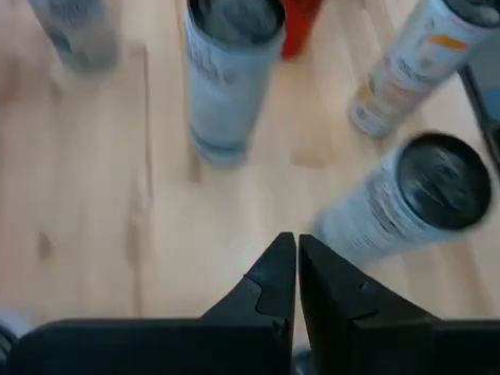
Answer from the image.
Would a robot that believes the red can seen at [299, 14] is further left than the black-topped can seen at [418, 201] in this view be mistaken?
no

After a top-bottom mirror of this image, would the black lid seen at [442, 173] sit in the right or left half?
right

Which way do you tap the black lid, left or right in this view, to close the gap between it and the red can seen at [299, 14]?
left

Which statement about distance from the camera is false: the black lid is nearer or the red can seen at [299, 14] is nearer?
the red can is nearer

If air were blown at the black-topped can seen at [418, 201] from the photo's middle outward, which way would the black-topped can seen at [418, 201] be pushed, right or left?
right

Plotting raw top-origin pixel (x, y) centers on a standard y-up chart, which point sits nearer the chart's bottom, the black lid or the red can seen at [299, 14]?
the red can

